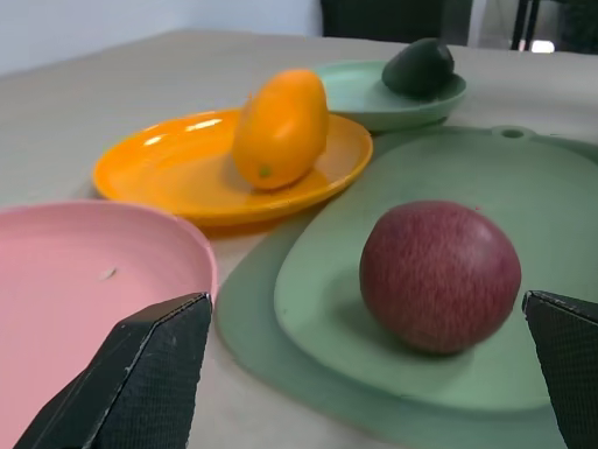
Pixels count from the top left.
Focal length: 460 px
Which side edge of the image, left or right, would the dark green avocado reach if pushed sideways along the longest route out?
left
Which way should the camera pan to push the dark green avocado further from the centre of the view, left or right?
left
